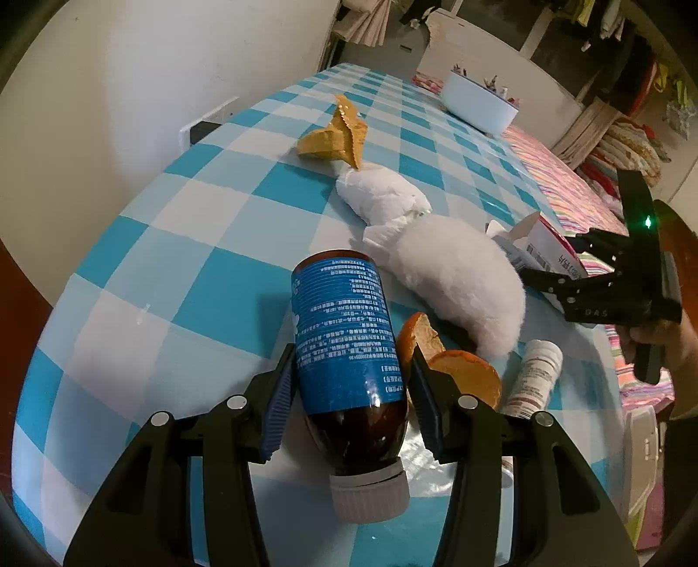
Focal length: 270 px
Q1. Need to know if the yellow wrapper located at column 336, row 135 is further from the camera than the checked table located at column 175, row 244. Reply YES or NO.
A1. YES

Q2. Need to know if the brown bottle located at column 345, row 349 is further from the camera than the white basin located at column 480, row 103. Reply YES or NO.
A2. NO

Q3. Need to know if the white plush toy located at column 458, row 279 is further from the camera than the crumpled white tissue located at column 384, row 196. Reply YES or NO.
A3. NO

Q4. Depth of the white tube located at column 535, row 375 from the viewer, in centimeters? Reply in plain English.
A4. The camera sees the white tube located at column 535, row 375 at a depth of 13.2cm.

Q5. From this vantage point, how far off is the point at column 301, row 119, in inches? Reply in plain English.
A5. The range from the camera to the point at column 301, row 119 is 11.4in.

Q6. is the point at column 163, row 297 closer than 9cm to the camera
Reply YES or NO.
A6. NO

